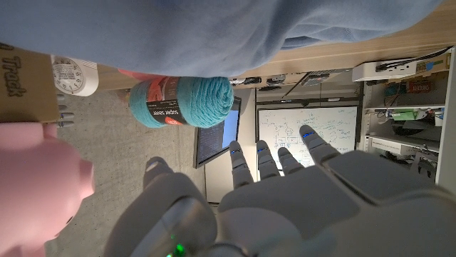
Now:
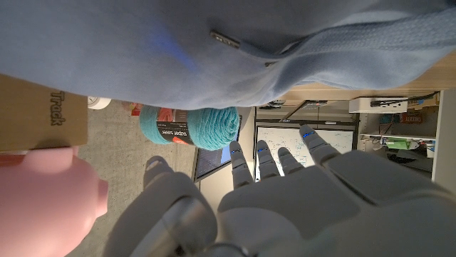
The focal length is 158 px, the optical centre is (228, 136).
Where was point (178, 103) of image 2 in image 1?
[153, 63]
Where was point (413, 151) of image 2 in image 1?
[420, 121]
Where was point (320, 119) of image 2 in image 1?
[322, 97]
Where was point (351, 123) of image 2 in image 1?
[355, 98]
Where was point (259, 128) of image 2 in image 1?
[260, 112]
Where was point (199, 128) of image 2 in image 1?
[189, 104]
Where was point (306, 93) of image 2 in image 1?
[305, 63]
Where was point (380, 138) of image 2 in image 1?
[386, 111]
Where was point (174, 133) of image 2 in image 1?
[165, 112]
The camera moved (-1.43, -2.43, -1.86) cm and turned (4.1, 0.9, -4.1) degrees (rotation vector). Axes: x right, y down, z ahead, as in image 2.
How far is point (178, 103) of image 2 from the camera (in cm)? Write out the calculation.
In image 1: (153, 63)
Lens distortion: small, but non-square pixels can throw off triangulation
Depth ≈ 16.8 cm
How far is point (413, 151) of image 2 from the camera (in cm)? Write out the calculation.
In image 1: (420, 121)
Lens distortion: small
With the camera's turn undone = (420, 121) rotated by (-4.1, -0.9, 4.1) degrees = (414, 146)
Shift in y = 146 - 151 = -5 px, too small to triangulate
Depth ≈ 145.4 cm
